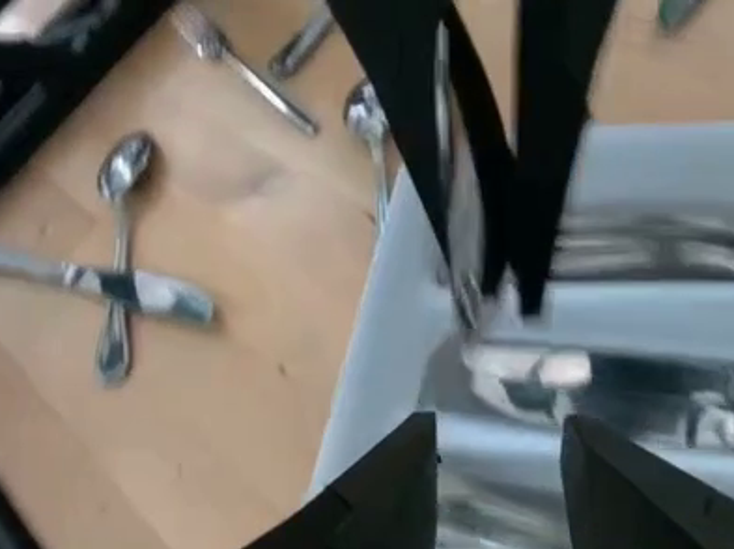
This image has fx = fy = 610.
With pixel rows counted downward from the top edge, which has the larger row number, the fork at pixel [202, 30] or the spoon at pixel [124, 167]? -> the spoon
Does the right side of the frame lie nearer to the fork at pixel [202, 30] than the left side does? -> no
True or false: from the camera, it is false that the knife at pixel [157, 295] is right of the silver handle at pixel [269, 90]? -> true
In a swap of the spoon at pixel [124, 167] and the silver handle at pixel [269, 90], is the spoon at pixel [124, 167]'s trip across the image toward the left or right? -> right
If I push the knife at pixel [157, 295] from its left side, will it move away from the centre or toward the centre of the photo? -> toward the centre
